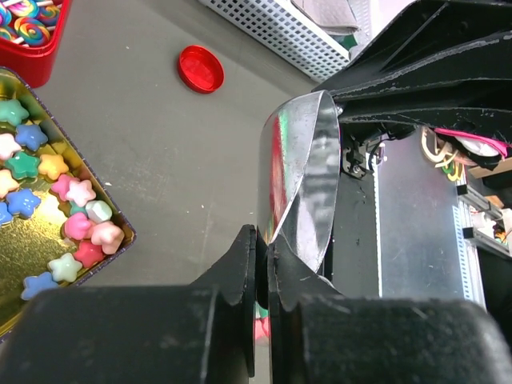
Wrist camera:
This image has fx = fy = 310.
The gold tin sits 28 centimeters from the camera.
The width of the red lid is 7 centimeters.
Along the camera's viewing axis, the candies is 27 centimeters out.
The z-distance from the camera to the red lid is 42 centimeters.
